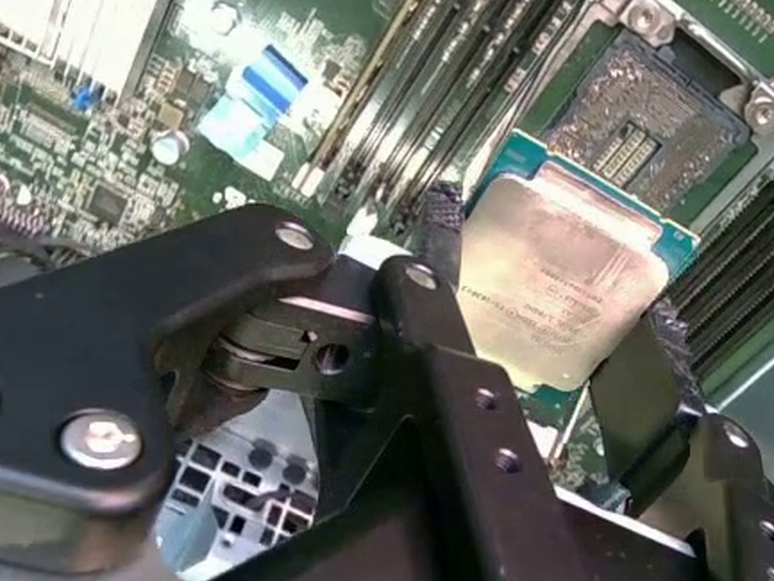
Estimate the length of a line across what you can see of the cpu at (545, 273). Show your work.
Actual span: about 4.2 cm
Opposite edges: (462, 225), (632, 324)
Span in pixels = sqrt((632 - 462)^2 + (324 - 225)^2) = 197 px
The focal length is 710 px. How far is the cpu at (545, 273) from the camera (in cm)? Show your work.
Distance = focal length * actual span / span in pixels = 710 * 4.2 / 197 = 15.1 cm
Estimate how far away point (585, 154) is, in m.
0.221
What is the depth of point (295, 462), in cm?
32.2
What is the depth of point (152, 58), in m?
0.211
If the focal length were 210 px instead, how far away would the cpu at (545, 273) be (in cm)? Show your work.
Distance = focal length * actual span / span in pixels = 210 * 4.2 / 197 = 4.5 cm
